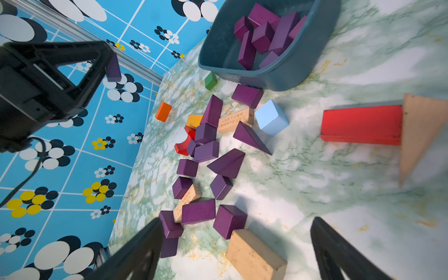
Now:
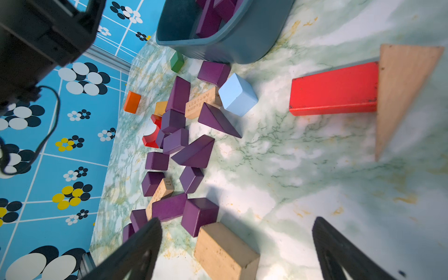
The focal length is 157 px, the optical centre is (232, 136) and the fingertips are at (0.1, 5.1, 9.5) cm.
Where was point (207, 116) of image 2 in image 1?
[242, 133]
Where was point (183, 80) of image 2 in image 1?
[217, 98]
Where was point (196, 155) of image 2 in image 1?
[229, 166]
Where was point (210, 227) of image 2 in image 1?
[241, 232]
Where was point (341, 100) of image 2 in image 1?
[368, 134]
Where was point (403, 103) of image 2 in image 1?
[423, 143]
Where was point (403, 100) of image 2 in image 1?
[423, 141]
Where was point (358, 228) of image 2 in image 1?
[382, 244]
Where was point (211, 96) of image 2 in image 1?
[245, 115]
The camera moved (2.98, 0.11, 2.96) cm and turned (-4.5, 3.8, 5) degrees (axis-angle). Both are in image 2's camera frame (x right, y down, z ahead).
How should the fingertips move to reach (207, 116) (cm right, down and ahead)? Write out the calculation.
In image 1: (242, 133)
Lens distortion: small
With the camera's turn undone = (242, 133) rotated by (4.5, -3.8, -5) degrees = (231, 120)
Disparity in x = 231 - 207 = 24 px
Pixels from centre = 231 - 232 = -1 px
Depth = (focal length * move right - pixels from centre * move ahead) / disparity = (157 * 2.98 - (-1) * 2.96) / 24 = (467.86 - (-2.96)) / 24 = 470.82 / 24 = 19.6 cm
Right of the camera = (x - centre x) * depth / focal length = (207 - 232) * 19.6 / 157 = -3.1 cm
Down from the camera = (y - centre y) * depth / focal length = (116 - 136) * 19.6 / 157 = -2.5 cm
Offset = (right, down, depth) - fingertips = (-3.1, -2.5, 19.6) - (0.1, 5.1, 9.5) = (-3.2, -7.6, 10.1) cm
Between the fingers? no
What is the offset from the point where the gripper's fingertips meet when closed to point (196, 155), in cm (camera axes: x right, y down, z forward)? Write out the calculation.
In image 1: (229, 166)
Lens distortion: small
With the camera's turn undone = (229, 166) rotated by (4.5, -3.8, -5) degrees = (221, 154)
Disparity in x = 221 - 196 = 25 px
Pixels from centre = 221 - 232 = -11 px
Depth = (focal length * move right - pixels from centre * move ahead) / disparity = (157 * 2.98 - (-11) * 2.96) / 25 = (467.86 - (-32.56)) / 25 = 500.42 / 25 = 20.0 cm
Right of the camera: about -4.6 cm
Down from the camera: about 2.2 cm
Offset = (right, down, depth) - fingertips = (-4.6, 2.2, 20.0) - (0.1, 5.1, 9.5) = (-4.7, -2.9, 10.5) cm
Between the fingers? no
